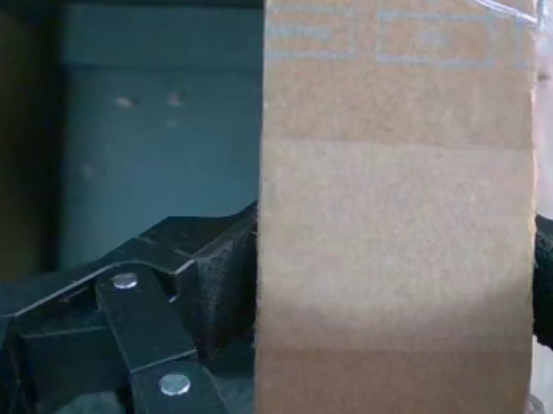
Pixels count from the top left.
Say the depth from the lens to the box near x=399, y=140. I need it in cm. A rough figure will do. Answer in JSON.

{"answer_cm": 12}

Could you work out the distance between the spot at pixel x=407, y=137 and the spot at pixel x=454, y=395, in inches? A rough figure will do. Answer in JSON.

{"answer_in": 2}

